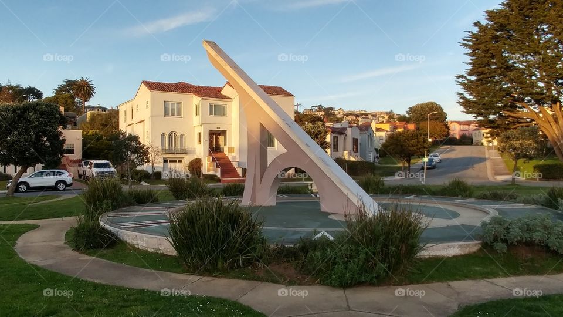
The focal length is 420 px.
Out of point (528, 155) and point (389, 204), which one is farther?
point (528, 155)

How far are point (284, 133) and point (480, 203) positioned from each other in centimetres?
844

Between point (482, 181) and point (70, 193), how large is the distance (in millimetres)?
34787

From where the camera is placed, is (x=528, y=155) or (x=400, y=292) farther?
(x=528, y=155)

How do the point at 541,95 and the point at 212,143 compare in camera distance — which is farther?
the point at 212,143

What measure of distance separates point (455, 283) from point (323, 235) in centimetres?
230

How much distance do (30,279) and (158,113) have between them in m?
37.7

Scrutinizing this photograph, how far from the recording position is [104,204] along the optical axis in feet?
42.3

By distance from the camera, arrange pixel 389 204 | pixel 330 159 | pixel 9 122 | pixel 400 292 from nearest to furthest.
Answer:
pixel 400 292 → pixel 330 159 → pixel 389 204 → pixel 9 122

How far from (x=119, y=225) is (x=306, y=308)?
6.38 metres

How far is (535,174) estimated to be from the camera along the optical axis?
130ft

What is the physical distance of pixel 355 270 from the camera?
6.60m

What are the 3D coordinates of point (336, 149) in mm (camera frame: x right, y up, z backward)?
(7368, 1143, -56375)

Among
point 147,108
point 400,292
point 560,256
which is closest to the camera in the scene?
point 400,292

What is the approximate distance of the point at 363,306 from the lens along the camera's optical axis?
5801 millimetres

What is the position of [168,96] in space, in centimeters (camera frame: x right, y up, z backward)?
(-1184, 649, -4400)

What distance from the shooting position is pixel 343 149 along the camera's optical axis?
58188mm

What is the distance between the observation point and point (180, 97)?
44.7 meters

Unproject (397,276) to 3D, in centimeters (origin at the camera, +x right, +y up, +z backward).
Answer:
(190, -192, -684)

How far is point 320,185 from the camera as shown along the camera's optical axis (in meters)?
12.0

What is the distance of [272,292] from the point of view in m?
6.43

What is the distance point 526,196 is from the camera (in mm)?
17375

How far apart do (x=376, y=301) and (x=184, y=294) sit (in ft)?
9.18
